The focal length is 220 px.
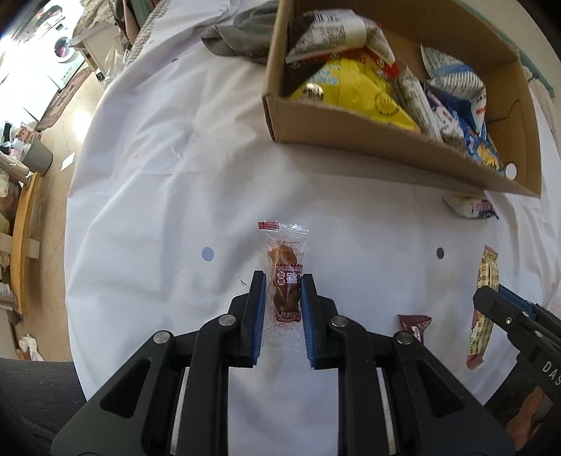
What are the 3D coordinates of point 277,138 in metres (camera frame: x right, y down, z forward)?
(-0.003, -0.070, 0.165)

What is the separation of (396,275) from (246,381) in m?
0.137

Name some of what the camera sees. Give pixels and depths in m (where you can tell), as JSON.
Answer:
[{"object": "white appliance", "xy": [65, 48]}, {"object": "open brown cardboard box", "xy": [350, 137], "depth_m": 0.128}, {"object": "small dark-brown sachet", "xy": [415, 326], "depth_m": 0.124}, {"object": "white cloth-covered tabletop", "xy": [168, 182], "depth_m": 0.156}, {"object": "red label", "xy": [285, 280], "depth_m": 0.114}, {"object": "grey bin", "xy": [36, 154]}]

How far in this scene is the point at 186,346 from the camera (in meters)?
0.067

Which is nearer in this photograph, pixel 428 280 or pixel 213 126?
pixel 428 280

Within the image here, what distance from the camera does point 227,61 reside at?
199mm

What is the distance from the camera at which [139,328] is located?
5.05 inches

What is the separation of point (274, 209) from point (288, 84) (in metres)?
0.099

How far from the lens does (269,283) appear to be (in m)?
0.117

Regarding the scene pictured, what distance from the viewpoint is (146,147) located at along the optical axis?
17.2 cm

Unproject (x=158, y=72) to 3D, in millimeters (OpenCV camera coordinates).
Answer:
(-163, -201, 197)

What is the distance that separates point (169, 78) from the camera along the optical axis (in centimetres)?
19.4

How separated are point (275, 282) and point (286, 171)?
9.1 centimetres

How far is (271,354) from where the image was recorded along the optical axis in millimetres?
130

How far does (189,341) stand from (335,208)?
0.132 meters

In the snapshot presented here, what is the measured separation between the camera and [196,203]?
0.154 meters

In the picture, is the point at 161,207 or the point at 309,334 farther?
the point at 161,207

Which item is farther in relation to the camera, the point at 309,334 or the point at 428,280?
the point at 428,280
